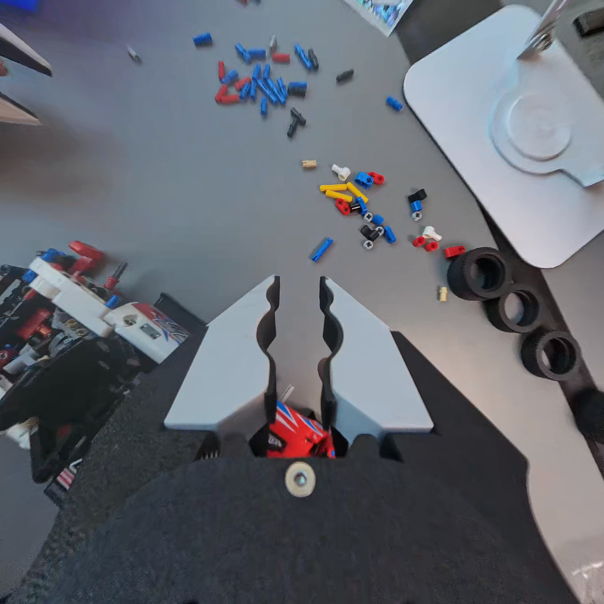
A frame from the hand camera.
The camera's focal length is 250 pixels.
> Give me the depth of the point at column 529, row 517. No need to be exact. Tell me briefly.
In camera coordinates, the point at column 529, row 517 has a depth of 5 cm.
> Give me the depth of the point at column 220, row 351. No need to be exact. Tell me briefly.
In camera coordinates, the point at column 220, row 351 has a depth of 8 cm.
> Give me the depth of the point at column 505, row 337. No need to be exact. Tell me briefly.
In camera coordinates, the point at column 505, row 337 has a depth of 23 cm.
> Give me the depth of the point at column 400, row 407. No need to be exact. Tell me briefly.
In camera coordinates, the point at column 400, row 407 has a depth of 7 cm.
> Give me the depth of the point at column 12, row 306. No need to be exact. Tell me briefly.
In camera coordinates, the point at column 12, row 306 has a depth of 18 cm.
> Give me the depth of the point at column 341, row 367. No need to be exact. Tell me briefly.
In camera coordinates, the point at column 341, row 367 has a depth of 8 cm.
